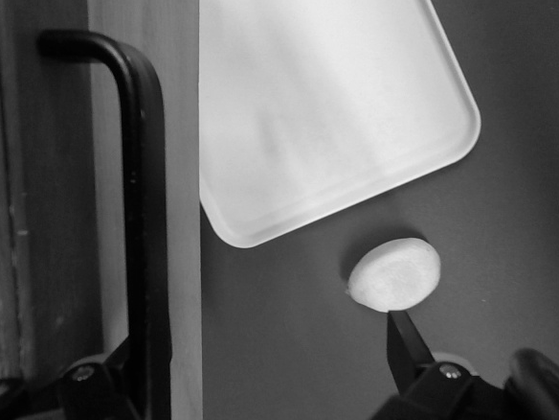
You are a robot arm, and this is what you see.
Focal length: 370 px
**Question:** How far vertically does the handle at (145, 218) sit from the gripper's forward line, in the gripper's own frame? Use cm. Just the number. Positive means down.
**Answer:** -5.1

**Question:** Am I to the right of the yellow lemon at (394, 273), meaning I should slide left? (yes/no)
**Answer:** No

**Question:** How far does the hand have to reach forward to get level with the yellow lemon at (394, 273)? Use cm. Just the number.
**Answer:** 16.1

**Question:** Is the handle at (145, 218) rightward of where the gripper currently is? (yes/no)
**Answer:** No

